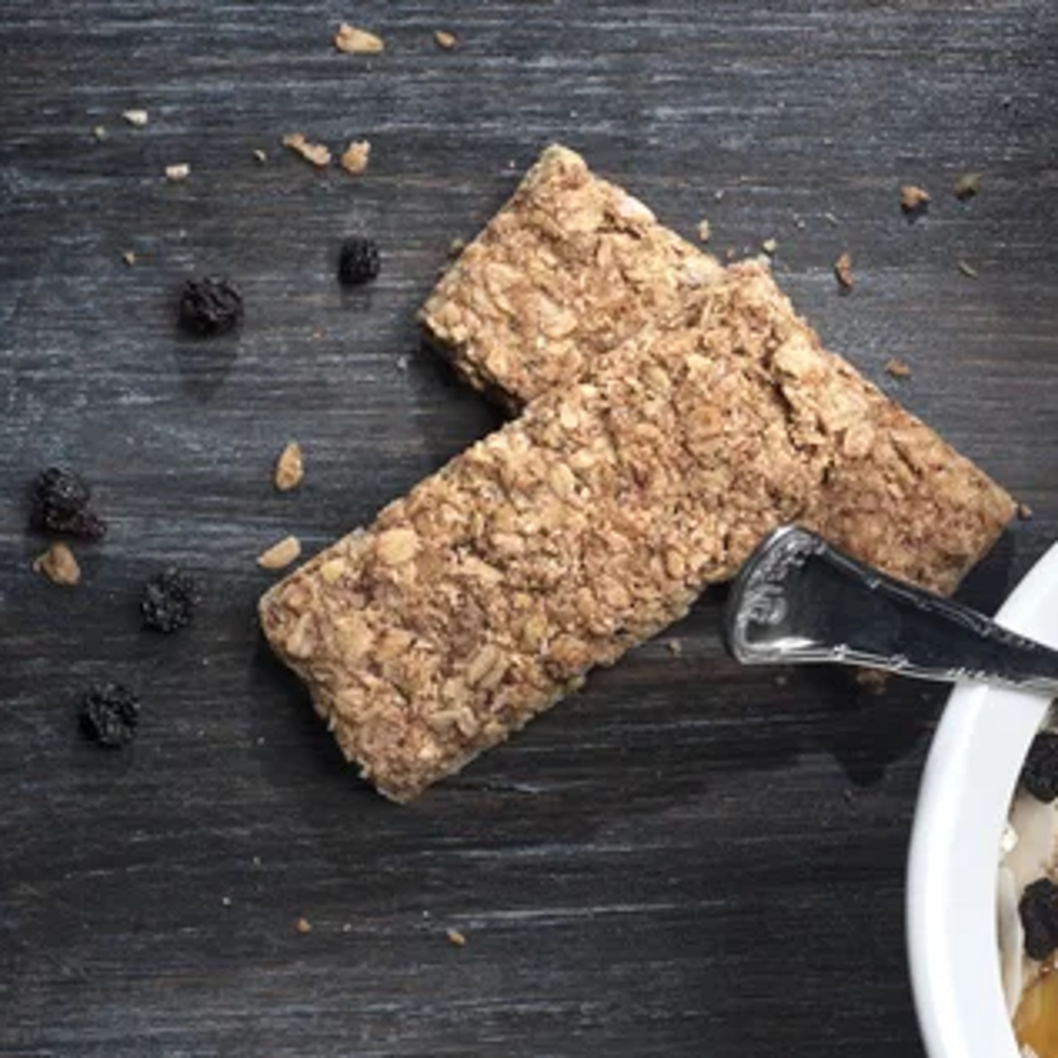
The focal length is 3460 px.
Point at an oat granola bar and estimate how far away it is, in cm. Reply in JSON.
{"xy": [569, 535], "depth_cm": 47.1}
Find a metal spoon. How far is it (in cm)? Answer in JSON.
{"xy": [906, 632], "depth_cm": 44.6}
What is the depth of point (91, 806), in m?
0.488
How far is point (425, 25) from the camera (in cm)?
48.6
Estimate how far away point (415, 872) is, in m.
0.486
